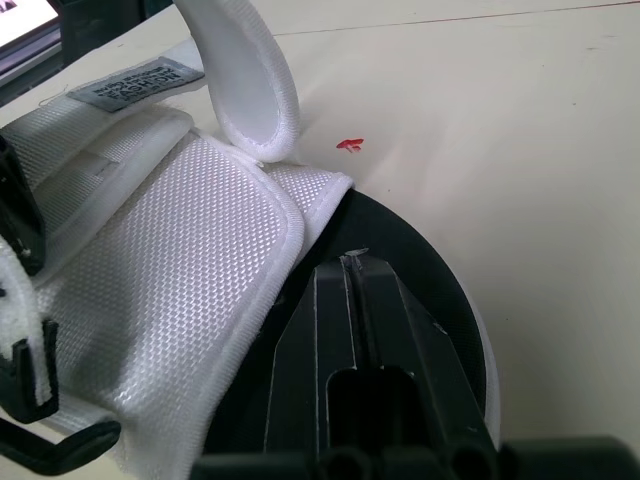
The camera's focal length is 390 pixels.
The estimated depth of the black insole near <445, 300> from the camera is 10.1 centimetres.
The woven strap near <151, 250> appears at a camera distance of 9.3 centimetres.
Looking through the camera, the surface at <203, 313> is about 8.4 centimetres away.
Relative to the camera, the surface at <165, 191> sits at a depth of 10.5 centimetres.
